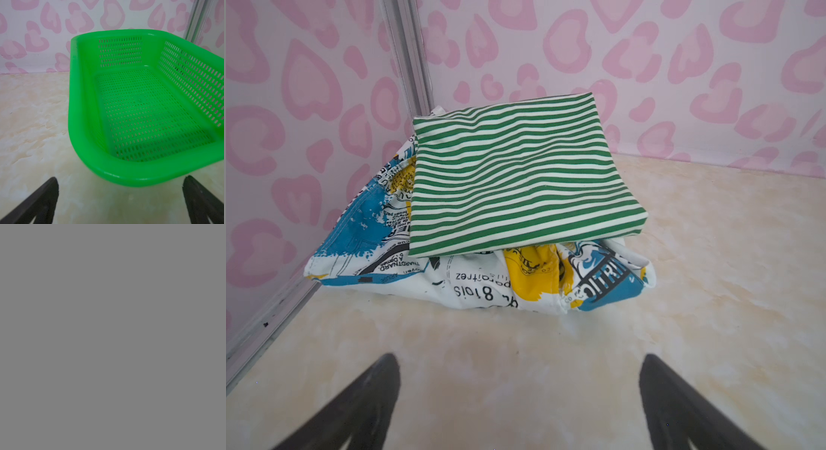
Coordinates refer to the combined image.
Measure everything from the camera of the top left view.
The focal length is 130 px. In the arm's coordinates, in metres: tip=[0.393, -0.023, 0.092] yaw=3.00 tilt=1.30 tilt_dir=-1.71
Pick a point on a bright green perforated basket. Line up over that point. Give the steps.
Bright green perforated basket: pixel (73, 97)
Where the gripper would land: (118, 183)
Error right in the picture ≈ -0.051 m
Error up in the picture ≈ 0.084 m
Picture right, in the arm's axes = (cos(yaw), sin(yaw)) = (cos(3.00), sin(3.00)) = (-0.990, 0.141)
Picture up, in the arm's axes = (-sin(yaw), cos(yaw)) = (-0.141, -0.990)
Move = error right * picture right + error up * picture up = -0.051 * (-0.990, 0.141) + 0.084 * (-0.141, -0.990) = (0.039, -0.090) m
Target = tip + move = (0.393, -0.023) + (0.039, -0.090) = (0.432, -0.113) m
Length of the move = sqrt(0.039^2 + (-0.090)^2) = 0.098 m
Lined up before moving (within 0.02 m)? 0.098 >= 0.02, so no
